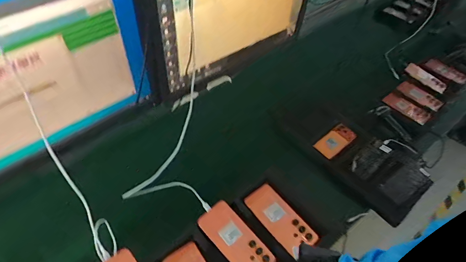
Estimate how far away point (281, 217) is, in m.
0.679
